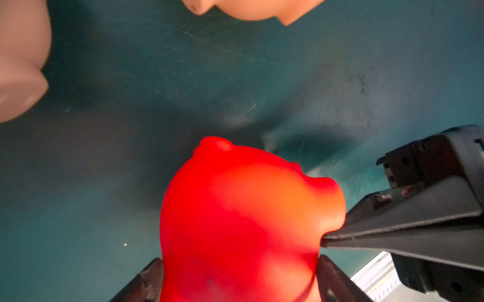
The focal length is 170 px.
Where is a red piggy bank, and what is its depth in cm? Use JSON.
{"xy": [247, 215], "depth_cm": 8.7}
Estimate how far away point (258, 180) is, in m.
0.09
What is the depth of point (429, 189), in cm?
11.1
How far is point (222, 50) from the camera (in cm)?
13.2
